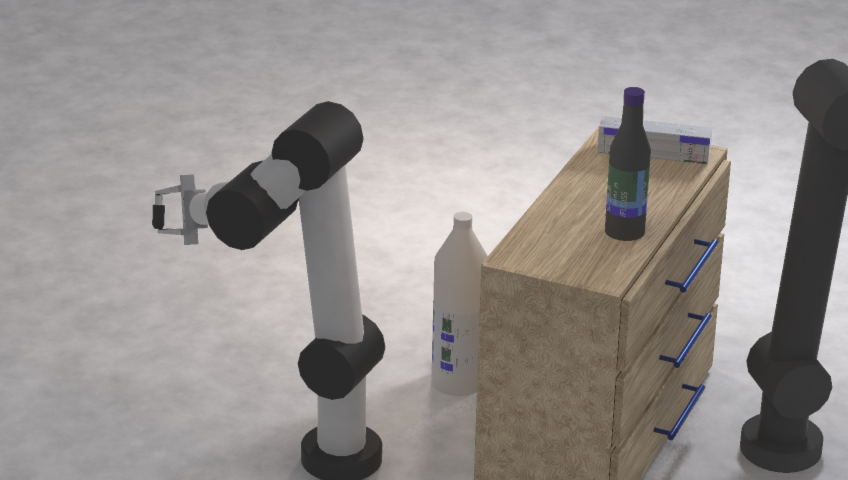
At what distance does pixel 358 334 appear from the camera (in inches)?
142.49

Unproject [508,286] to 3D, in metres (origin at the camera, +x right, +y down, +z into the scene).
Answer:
(0.122, 0.067, 3.477)

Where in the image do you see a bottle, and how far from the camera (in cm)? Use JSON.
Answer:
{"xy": [457, 309], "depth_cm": 384.3}

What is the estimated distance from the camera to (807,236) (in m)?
3.579

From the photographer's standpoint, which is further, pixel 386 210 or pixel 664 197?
pixel 386 210

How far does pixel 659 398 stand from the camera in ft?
12.165

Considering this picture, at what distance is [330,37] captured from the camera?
5.146 metres

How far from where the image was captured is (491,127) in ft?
15.693

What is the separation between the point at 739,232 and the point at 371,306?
2.401ft

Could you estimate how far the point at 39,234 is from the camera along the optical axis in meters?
4.368

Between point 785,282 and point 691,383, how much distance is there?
0.322 metres

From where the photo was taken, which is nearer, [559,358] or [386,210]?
[559,358]

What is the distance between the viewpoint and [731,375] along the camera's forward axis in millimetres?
3993

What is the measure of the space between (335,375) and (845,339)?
3.228 feet

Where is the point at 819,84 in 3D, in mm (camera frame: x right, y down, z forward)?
(575, -226, 3488)

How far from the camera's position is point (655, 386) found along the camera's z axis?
144.41 inches

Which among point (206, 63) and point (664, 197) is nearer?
point (664, 197)

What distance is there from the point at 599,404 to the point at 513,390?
5.33 inches
